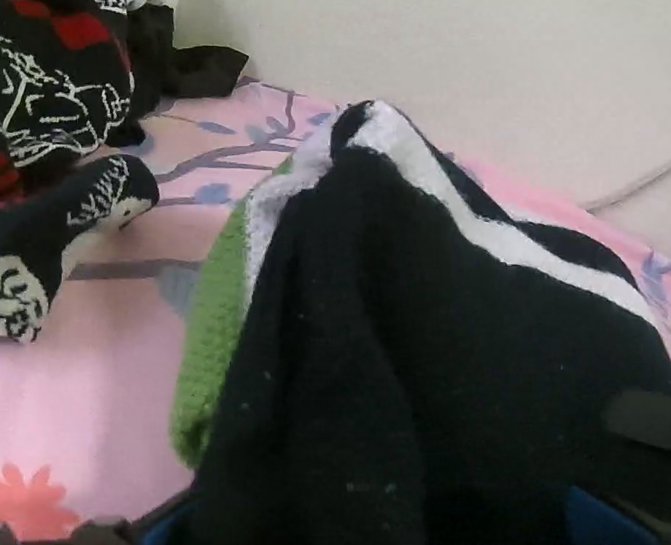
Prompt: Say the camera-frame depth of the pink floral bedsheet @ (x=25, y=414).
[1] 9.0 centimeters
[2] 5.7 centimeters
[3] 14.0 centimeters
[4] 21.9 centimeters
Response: 3

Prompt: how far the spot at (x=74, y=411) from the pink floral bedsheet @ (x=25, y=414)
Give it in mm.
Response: 16 millimeters

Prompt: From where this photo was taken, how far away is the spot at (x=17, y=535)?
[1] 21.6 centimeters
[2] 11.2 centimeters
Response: 2

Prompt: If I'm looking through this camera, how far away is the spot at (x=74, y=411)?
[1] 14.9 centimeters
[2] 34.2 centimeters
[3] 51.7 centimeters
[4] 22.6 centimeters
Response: 1

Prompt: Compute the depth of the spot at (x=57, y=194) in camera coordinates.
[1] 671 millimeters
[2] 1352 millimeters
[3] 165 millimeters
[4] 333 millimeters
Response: 3

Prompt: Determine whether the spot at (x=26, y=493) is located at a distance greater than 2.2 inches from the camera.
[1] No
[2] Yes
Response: 2

